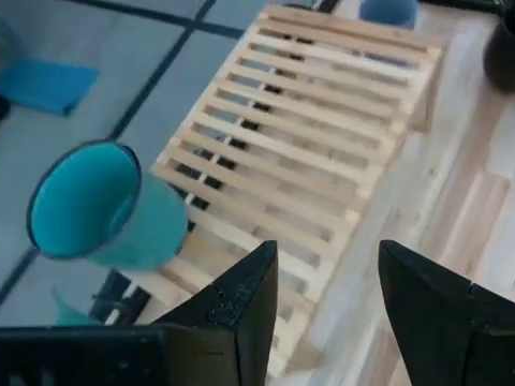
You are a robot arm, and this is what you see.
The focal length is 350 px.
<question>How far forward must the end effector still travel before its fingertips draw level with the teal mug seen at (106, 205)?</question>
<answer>0.217 m</answer>
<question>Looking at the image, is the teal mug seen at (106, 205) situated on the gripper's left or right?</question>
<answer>left</answer>
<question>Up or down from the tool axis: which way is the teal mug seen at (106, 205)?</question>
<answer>down</answer>
